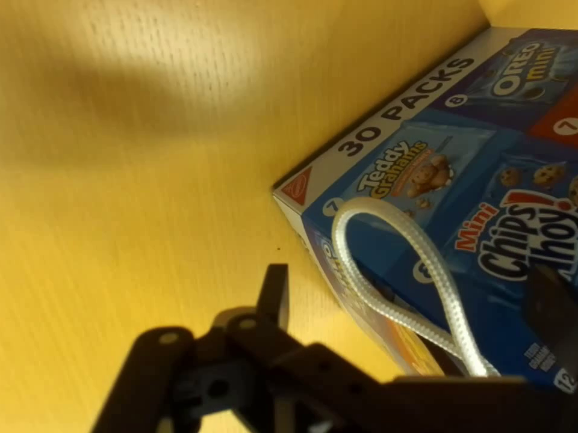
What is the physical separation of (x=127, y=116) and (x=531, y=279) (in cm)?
22.1

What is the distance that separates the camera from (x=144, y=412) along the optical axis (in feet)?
0.282

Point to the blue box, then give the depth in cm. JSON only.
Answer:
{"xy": [503, 186], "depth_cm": 22.3}

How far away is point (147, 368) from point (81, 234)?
0.647ft

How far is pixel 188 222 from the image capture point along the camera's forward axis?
0.300 meters

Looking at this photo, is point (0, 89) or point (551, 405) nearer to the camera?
point (551, 405)

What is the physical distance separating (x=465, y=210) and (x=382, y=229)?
0.148 feet

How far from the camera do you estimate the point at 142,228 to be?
0.288 m

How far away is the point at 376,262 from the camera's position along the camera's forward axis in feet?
0.757

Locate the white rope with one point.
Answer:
(448,291)

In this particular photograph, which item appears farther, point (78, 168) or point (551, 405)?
point (78, 168)

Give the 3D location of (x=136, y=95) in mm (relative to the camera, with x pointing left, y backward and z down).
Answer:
(84, -255, -67)

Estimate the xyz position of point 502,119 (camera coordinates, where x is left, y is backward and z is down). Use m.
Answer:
(-0.129, -0.258, -0.058)

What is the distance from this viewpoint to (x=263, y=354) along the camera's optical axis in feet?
0.335

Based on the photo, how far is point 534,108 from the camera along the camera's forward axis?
0.252m

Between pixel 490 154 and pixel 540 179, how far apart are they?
34 millimetres

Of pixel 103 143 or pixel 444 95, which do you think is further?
pixel 444 95

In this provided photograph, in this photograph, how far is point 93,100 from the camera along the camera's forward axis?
0.247 metres

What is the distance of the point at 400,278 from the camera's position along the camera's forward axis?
217 millimetres
